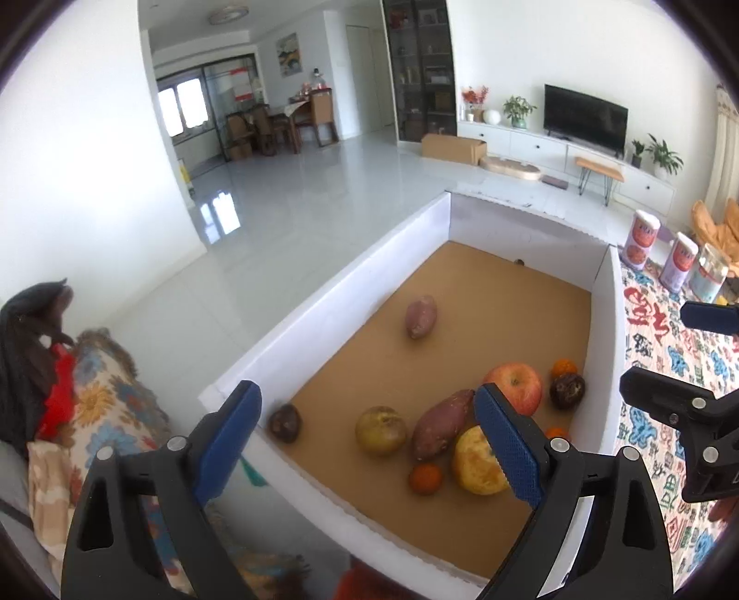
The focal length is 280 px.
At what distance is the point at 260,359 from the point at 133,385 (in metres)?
0.707

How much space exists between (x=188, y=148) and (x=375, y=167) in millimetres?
3709

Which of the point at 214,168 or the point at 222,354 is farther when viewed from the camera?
the point at 214,168

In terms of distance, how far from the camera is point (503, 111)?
84.91 inches

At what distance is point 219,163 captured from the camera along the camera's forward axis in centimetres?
414.9

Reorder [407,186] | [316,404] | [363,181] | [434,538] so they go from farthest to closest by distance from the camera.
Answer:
[363,181] → [407,186] → [316,404] → [434,538]

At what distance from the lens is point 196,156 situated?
12.912 ft

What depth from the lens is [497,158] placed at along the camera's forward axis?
2352mm

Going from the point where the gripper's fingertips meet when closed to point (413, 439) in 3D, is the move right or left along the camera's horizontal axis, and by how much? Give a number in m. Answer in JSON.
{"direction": "right", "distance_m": 0.044}

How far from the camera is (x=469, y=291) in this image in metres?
0.405

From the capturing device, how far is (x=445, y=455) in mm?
237

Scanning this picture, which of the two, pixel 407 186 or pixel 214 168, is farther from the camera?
pixel 214 168

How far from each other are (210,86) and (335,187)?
154.69 inches

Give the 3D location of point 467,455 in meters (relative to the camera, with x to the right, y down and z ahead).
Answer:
(0.084, 0.124, 0.202)

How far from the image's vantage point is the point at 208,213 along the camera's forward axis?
233.9 cm

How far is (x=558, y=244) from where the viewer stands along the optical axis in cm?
37.1

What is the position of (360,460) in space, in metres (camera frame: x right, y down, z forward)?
(-0.005, 0.153, 0.251)

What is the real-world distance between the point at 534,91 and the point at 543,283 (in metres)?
2.816

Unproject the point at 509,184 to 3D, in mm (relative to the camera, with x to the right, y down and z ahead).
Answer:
(1219, -1029, 2045)

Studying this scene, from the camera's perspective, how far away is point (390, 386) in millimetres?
311

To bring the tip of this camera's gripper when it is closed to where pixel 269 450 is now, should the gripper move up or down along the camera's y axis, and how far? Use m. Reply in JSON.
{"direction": "down", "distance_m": 0.067}

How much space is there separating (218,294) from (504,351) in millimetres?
1451

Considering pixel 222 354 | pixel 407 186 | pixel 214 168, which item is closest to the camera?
pixel 222 354

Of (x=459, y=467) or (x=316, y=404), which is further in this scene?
(x=316, y=404)

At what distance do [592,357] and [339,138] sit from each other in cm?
442.8

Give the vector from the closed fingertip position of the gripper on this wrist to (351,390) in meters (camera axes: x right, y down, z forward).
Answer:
(-0.016, 0.062, 0.181)

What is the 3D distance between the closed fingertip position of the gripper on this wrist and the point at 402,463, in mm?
167
